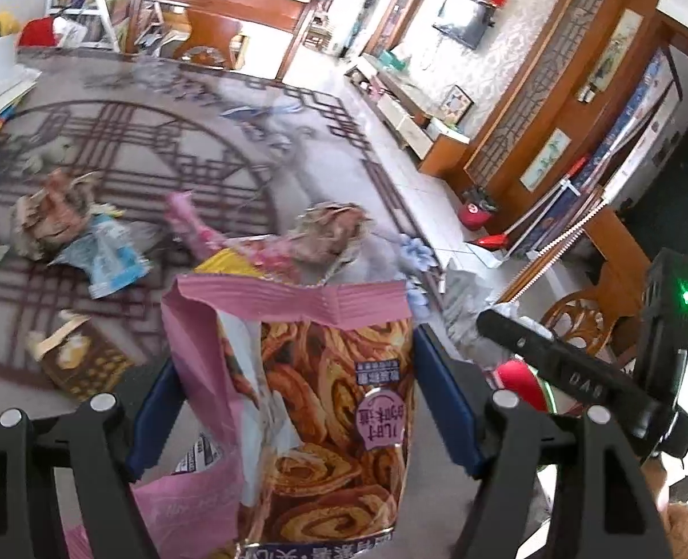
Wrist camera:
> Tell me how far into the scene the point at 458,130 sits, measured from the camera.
Somewhere near 2602 millimetres.
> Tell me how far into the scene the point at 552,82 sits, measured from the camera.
Somewhere near 1856 millimetres.
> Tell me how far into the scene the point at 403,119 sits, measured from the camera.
Somewhere near 2779 millimetres.
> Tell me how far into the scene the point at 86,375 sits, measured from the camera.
Somewhere near 174 millimetres.
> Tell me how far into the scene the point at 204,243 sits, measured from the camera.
Somewhere near 274 millimetres.
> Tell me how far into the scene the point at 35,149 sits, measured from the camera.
Somewhere near 272 millimetres.
